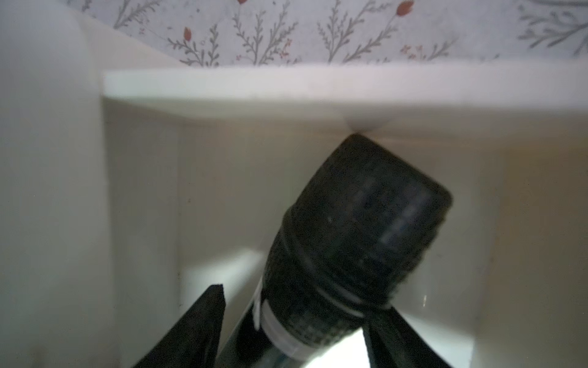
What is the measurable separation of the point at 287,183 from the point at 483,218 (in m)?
0.09

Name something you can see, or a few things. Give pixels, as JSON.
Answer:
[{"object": "microphone", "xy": [356, 228]}]

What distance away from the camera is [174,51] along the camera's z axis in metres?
0.13

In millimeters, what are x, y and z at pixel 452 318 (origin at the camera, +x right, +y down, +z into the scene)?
(77, 62, 99)

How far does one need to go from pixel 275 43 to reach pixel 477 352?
175 mm

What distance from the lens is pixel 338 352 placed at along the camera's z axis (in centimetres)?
11.7

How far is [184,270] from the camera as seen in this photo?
13.8cm

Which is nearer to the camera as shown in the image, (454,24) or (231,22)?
(454,24)

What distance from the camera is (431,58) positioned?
0.09 metres

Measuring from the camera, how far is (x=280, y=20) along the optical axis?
110mm

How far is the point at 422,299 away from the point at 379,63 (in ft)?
0.36

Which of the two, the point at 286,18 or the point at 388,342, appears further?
the point at 286,18

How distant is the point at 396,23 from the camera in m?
0.09

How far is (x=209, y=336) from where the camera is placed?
0.08m

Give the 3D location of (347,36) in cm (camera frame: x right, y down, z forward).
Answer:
(2.7, -6.5, 10.0)

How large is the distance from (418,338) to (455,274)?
0.155 feet

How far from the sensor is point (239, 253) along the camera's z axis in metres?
0.13
